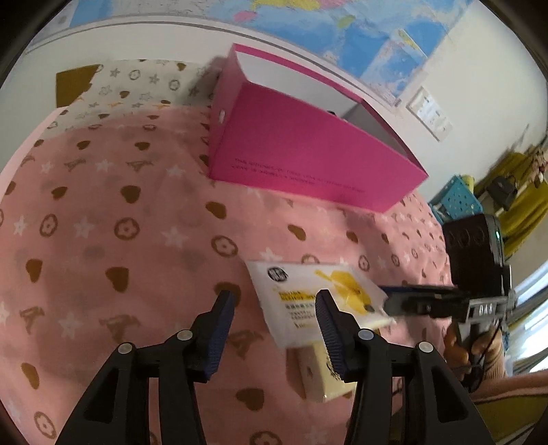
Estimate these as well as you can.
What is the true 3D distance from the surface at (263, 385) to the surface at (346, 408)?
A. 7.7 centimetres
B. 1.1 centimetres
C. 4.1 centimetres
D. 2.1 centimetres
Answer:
A
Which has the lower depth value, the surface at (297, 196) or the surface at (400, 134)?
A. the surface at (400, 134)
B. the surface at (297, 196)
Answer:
B
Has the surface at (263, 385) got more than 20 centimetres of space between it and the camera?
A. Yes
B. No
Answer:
B
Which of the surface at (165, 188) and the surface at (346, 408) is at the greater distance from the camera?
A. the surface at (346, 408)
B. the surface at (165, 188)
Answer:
B
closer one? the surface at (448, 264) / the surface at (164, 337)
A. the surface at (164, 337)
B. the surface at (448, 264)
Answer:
A
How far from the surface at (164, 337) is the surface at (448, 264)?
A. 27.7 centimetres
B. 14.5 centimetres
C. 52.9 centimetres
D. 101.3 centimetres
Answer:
C
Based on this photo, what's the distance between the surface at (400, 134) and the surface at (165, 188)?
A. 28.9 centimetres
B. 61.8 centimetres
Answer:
B
